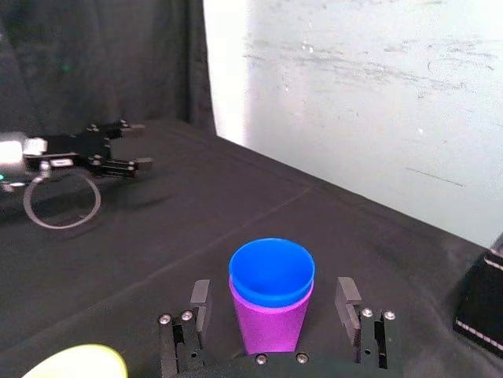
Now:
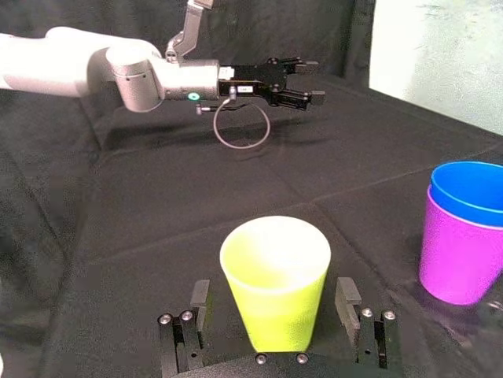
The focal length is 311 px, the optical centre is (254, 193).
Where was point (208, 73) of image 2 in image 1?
[10, 149]
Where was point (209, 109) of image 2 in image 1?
[21, 184]
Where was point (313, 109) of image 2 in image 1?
[155, 162]
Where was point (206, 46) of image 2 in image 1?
[21, 95]
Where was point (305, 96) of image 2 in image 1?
[130, 165]
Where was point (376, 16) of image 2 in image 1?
[210, 63]
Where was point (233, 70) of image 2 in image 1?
[44, 142]
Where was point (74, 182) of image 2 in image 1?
out of view
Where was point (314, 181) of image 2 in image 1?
[151, 252]
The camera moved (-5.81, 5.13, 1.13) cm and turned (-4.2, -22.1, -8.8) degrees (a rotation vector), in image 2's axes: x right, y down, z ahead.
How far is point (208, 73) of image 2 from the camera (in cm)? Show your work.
Match in image 1: (10, 149)
Lens distortion: small
Corrected for the turn = (10, 149) rotated by (4.2, 22.1, 8.8) degrees = (171, 113)
Disparity in y = 113 − 73 = 40 px
Pixels from centre = 113 − 193 = -80 px
Depth = (focal length × move down − pixels from centre × move ahead) / disparity = (311 × 5.13 − (-80) × 1.13) / 40 = (1595.43 − (-90.4)) / 40 = 1685.83 / 40 = 42.1 cm
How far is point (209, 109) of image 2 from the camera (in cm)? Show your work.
Match in image 1: (21, 184)
Lens distortion: small
Corrected for the turn = (21, 184) rotated by (4.2, 22.1, 8.8) degrees = (176, 143)
Disparity in y = 143 − 109 = 34 px
Pixels from centre = 143 − 193 = -50 px
Depth = (focal length × move down − pixels from centre × move ahead) / disparity = (311 × 5.13 − (-50) × 1.13) / 34 = (1595.43 − (-56.5)) / 34 = 1651.93 / 34 = 48.6 cm
